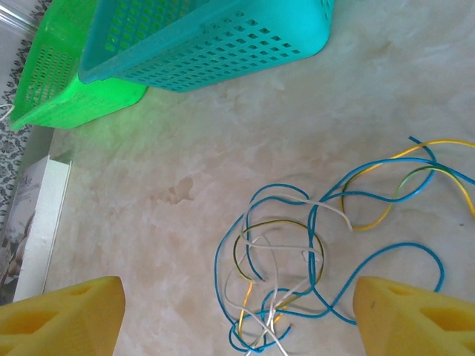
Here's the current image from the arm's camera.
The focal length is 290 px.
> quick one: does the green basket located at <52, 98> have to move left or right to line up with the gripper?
Right.
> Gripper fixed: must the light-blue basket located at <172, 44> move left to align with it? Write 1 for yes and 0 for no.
0
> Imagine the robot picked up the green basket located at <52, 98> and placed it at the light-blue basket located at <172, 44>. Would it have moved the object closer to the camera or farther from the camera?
Closer.
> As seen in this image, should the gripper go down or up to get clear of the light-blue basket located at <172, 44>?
Down.
